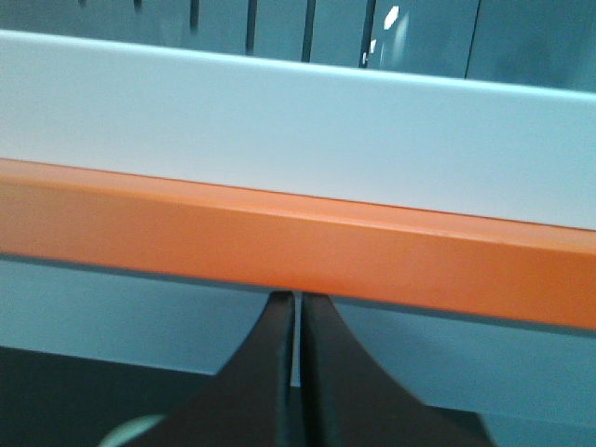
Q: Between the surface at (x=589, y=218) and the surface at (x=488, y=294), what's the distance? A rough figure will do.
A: 4 cm
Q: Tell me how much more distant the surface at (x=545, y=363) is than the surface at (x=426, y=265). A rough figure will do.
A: 3 cm
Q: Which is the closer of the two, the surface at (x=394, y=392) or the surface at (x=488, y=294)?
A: The surface at (x=394, y=392)
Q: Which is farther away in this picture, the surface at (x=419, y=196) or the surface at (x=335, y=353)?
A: The surface at (x=419, y=196)
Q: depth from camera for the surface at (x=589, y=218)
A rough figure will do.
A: 13 cm
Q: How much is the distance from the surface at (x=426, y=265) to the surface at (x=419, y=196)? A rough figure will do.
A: 3 cm
